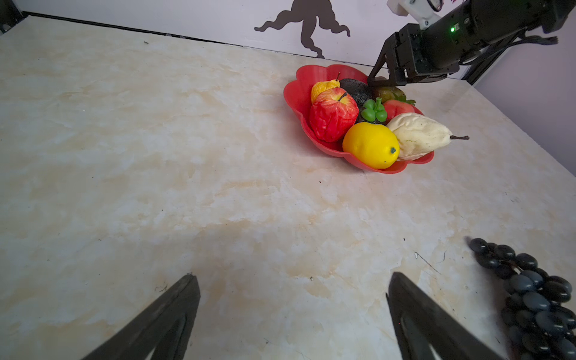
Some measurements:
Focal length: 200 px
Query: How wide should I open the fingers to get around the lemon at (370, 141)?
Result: Roughly 2.8 inches.
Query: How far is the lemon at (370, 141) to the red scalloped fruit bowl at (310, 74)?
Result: Roughly 7.4 inches.
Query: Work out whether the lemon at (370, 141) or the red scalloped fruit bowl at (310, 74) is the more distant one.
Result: The red scalloped fruit bowl.
